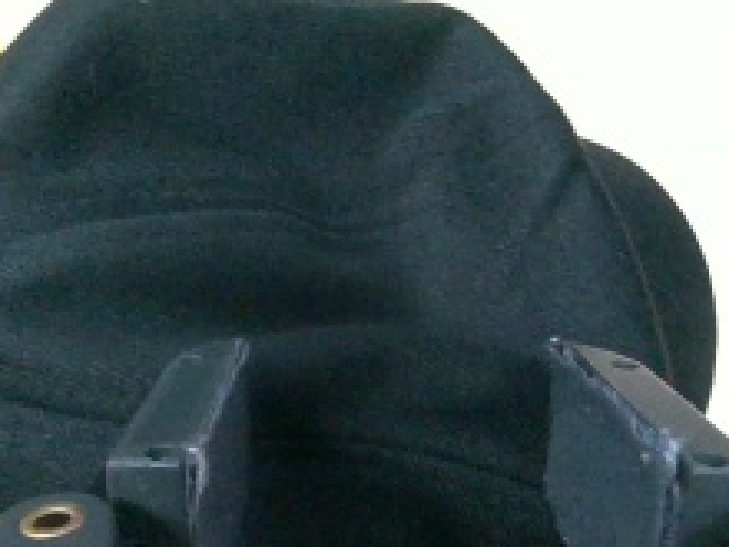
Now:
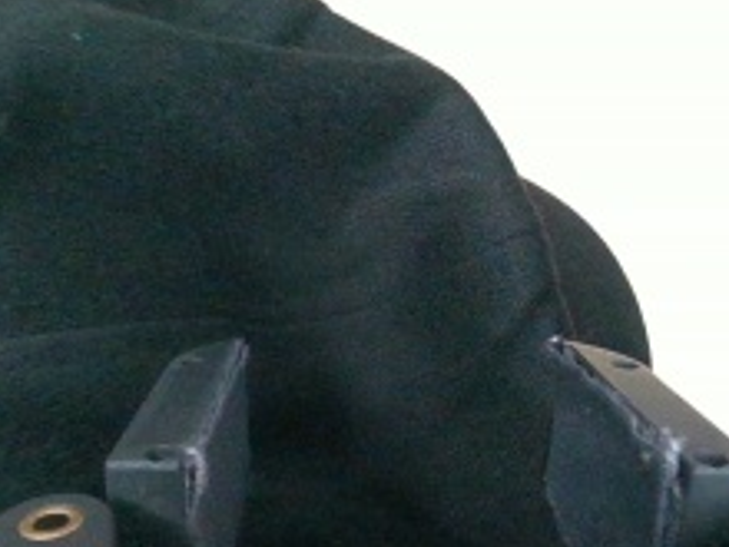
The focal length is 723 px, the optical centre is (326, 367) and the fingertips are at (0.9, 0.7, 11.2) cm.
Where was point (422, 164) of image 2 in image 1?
[447, 84]
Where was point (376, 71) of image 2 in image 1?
[395, 10]
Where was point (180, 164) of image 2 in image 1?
[238, 98]
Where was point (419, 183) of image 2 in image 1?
[446, 102]
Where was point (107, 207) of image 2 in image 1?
[181, 138]
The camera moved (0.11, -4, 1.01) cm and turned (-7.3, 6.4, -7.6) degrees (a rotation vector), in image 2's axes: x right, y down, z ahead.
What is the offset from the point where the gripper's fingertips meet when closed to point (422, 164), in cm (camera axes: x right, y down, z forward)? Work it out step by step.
Same point in image 1: (447, 84)
Lens distortion: small
Without the rotation = (447, 84) rotated by (7.3, -6.4, 7.6) degrees = (414, -8)
Disparity in y = -8 - 164 = -172 px
Pixels from centre = -8 - 367 = -375 px
Depth = (focal length × move down - pixels from centre × move ahead) / disparity = (723 × (-4) - (-375) × 1.01) / (-172) = (-2892 - (-378.75)) / (-172) = -2513.25 / (-172) = 14.6 cm
Right of the camera = (x - centre x) × depth / focal length = (422 - 326) × 14.6 / 723 = 1.9 cm
Down from the camera = (y - centre y) × depth / focal length = (164 - 367) × 14.6 / 723 = -4.1 cm
Offset = (right, down, depth) - fingertips = (1.9, -4.1, 14.6) - (0.9, 0.7, 11.2) = (1.0, -4.8, 3.4) cm
Is that point where the fingertips would close? no
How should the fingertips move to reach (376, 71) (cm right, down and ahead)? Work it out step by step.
Same point in image 1: (395, 10)
Lens distortion: small
Without the rotation = (395, 10) rotated by (7.3, -6.4, 7.6) degrees = (372, -101)
Disparity in y = -101 - 71 = -172 px
Pixels from centre = -101 - 367 = -468 px
Depth = (focal length × move down - pixels from centre × move ahead) / disparity = (723 × (-4) - (-468) × 1.01) / (-172) = (-2892 - (-472.68)) / (-172) = -2419.32 / (-172) = 14.1 cm
Right of the camera = (x - centre x) × depth / focal length = (376 - 326) × 14.1 / 723 = 1.0 cm
Down from the camera = (y - centre y) × depth / focal length = (71 - 367) × 14.1 / 723 = -5.8 cm
Offset = (right, down, depth) - fingertips = (1.0, -5.8, 14.1) - (0.9, 0.7, 11.2) = (0.1, -6.5, 2.9) cm
Is that point where the fingertips would close? no
